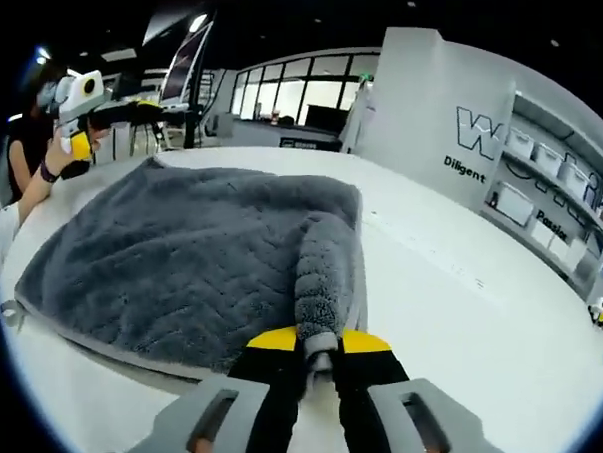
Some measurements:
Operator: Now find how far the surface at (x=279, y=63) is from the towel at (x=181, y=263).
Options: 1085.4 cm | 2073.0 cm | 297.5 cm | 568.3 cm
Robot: 568.3 cm
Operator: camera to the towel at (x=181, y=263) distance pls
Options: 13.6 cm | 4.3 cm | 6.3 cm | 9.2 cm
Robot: 13.6 cm
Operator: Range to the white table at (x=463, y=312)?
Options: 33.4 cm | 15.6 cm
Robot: 15.6 cm
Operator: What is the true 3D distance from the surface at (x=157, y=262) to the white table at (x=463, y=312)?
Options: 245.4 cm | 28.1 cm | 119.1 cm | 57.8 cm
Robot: 28.1 cm
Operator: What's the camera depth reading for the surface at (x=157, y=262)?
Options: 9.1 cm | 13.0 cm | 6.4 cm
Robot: 13.0 cm
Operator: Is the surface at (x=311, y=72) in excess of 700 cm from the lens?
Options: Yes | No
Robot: No
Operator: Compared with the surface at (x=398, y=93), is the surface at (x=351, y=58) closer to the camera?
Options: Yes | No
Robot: No
